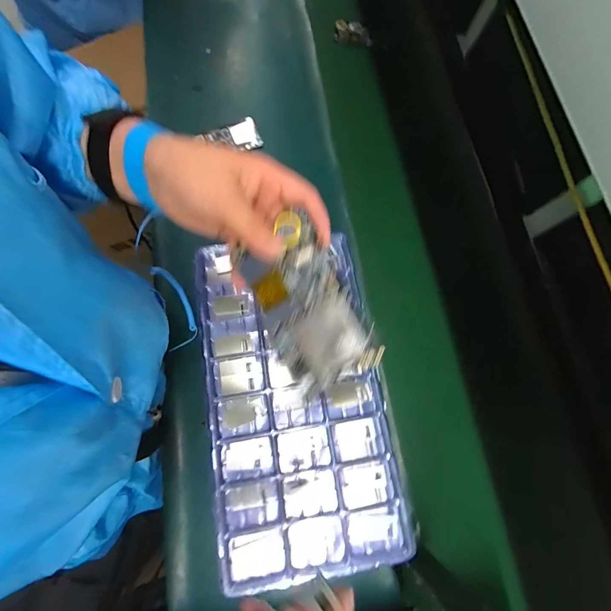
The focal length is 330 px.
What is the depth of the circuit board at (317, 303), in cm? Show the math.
Edge pixels: (279, 213), (366, 370)
True span ~ 13.0 cm
Span in the image = sqrt((366 - 279)**2 + (370 - 213)**2) = 179 px
Distance from the camera = focal length * true span / span in the image = 330 * 13.0 / 179 = 24.0 cm
